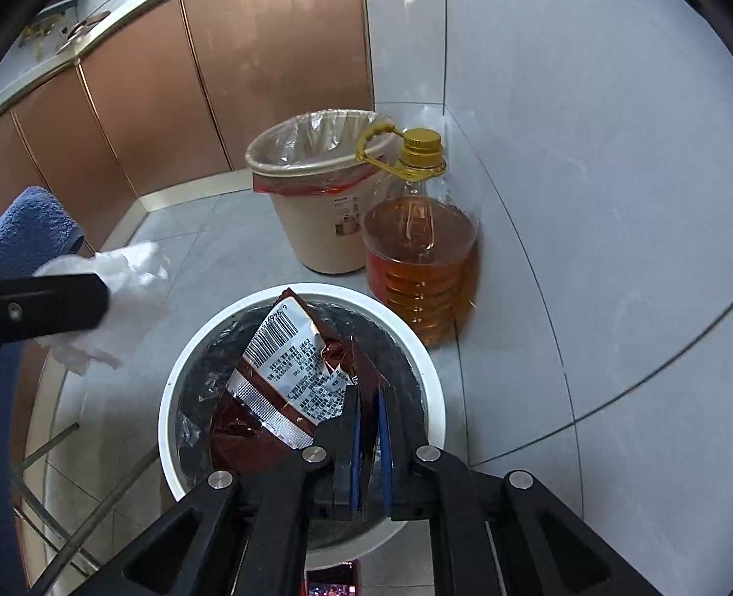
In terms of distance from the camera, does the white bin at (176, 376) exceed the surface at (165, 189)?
no
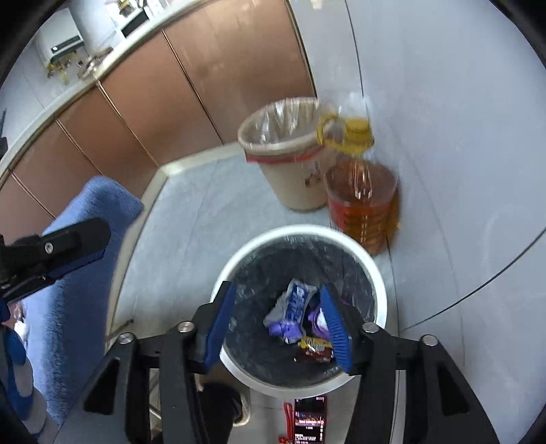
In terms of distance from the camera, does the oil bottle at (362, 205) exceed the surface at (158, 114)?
no
